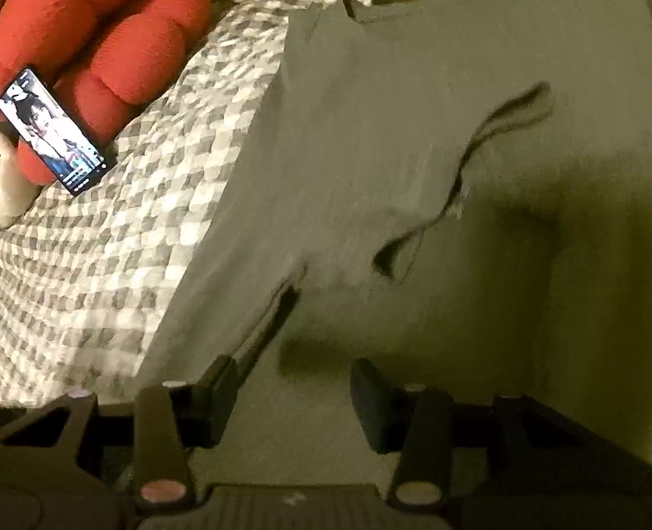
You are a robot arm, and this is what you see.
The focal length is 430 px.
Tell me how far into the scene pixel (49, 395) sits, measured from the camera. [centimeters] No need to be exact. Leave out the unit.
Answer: 28
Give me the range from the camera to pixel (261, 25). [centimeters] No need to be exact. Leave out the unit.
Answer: 43
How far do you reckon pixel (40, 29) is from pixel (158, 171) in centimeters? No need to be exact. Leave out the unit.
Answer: 23
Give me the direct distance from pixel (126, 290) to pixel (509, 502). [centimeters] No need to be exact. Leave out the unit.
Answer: 28
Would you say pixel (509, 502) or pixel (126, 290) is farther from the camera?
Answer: pixel (126, 290)
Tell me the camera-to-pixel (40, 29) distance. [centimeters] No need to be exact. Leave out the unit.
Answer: 33
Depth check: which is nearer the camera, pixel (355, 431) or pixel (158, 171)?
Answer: pixel (355, 431)
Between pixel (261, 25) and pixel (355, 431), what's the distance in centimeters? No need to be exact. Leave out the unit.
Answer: 43
